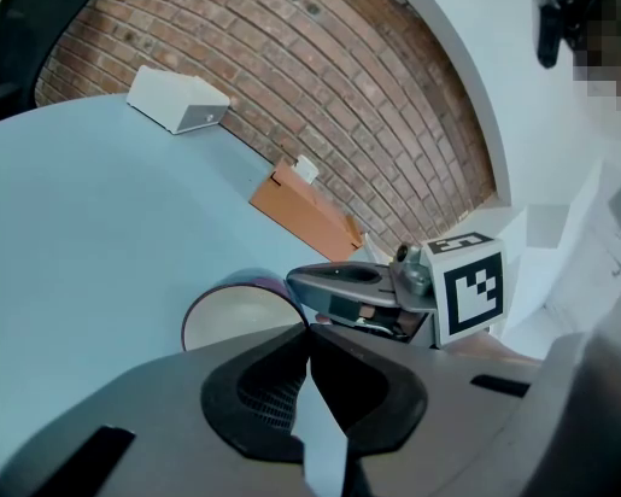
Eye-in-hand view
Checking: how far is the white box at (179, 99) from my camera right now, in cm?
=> 21.6 centimeters
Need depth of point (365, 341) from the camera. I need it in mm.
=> 86 millimeters
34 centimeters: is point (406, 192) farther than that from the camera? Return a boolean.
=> True
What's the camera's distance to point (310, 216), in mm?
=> 335 millimeters
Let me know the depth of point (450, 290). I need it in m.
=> 0.105 meters
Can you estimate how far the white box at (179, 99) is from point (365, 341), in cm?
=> 42.2 centimeters
